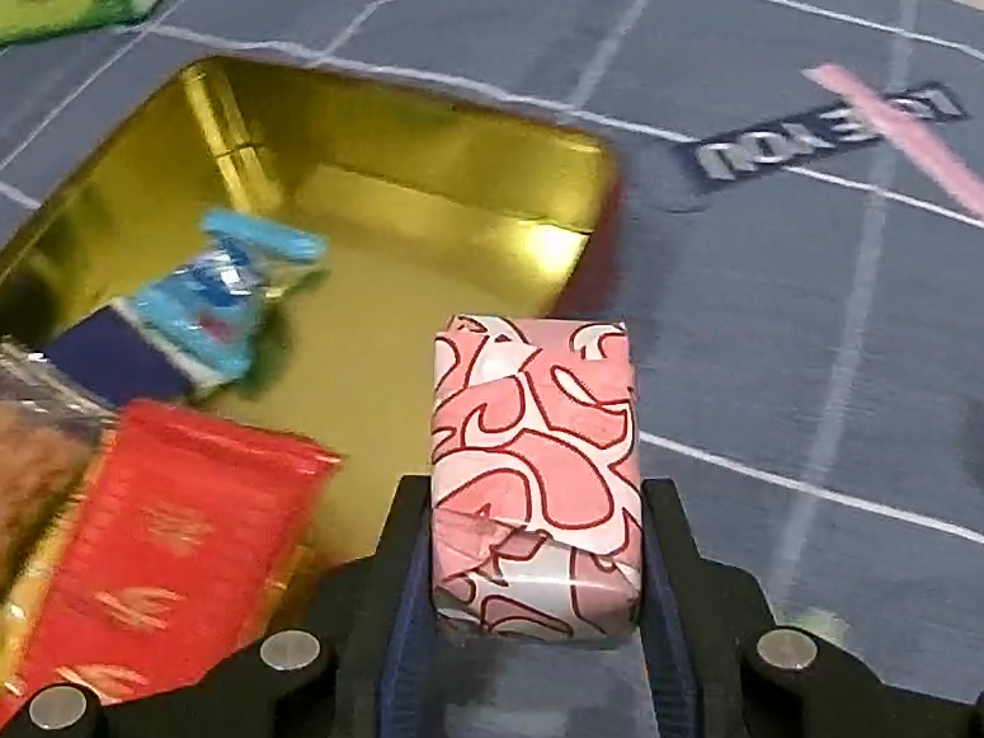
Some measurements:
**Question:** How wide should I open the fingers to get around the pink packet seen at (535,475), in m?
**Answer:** 0.030 metres

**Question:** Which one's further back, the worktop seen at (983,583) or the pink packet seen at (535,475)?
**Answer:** the worktop

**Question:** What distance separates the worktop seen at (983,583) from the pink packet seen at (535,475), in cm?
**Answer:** 15.4 centimetres

